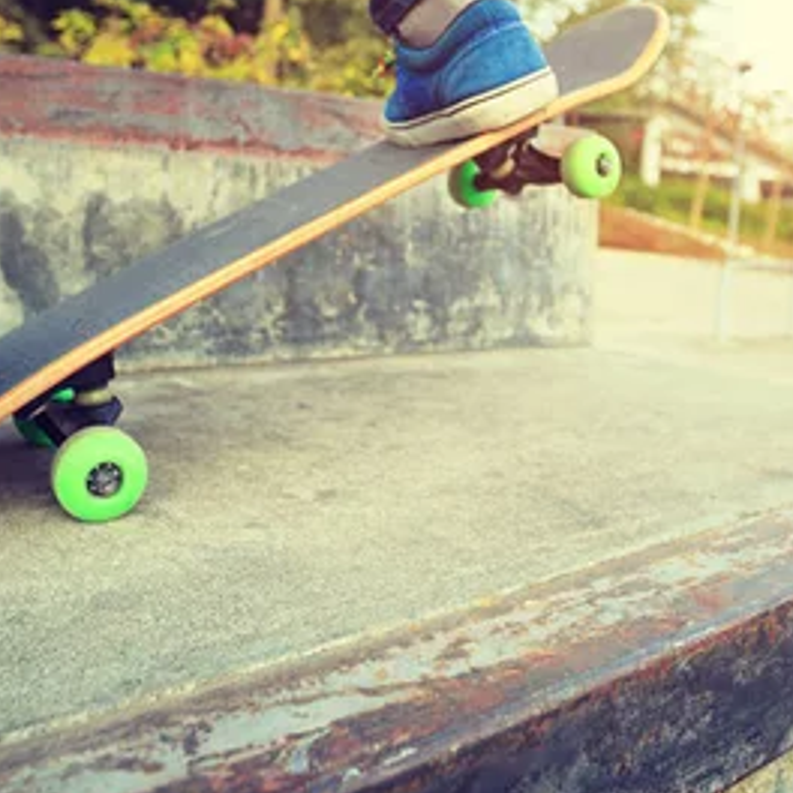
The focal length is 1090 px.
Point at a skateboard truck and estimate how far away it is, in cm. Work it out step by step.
Location: (539, 169)
Edge pixels: (449, 178), (620, 160)
Apparent size = sqrt((620 - 449)**2 + (178 - 160)**2) = 172 px
Actual size ~ 16.1 cm
Distance = focal length * actual size / apparent size = 1090 * 16.1 / 172 = 102.0 cm
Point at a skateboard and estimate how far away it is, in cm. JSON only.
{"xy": [217, 259], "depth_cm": 81.2}
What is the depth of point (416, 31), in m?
0.919
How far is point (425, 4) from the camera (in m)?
0.909
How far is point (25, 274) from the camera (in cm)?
115.5
